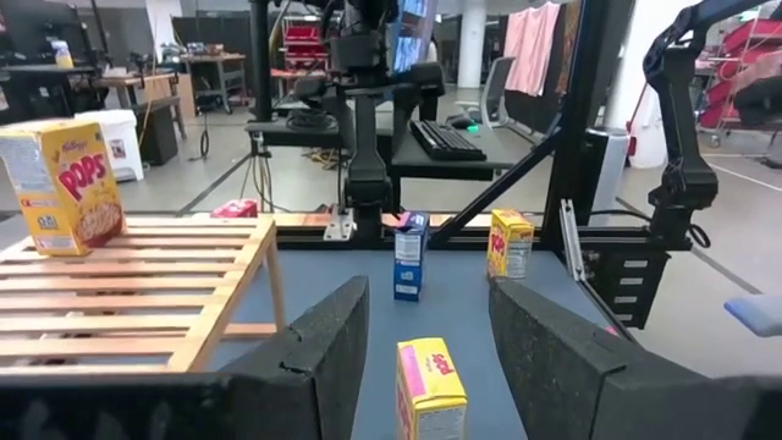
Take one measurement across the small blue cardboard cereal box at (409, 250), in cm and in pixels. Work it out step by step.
Actual span ≈ 13.8 cm
Opposite edges: (404, 300), (414, 211)
Span in pixels = √((414 - 404)² + (300 - 211)²) = 90 px
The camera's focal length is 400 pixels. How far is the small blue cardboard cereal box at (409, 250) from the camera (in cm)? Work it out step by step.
Distance from the camera = focal length × actual span / span in pixels = 400 × 13.8 / 90 = 61.3 cm
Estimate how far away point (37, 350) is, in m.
0.267
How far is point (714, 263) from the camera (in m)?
2.388
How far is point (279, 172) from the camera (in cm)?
358.4
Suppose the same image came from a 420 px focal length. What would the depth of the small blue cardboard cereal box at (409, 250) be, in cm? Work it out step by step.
Distance from the camera = focal length × actual span / span in pixels = 420 × 13.8 / 90 = 64.4 cm
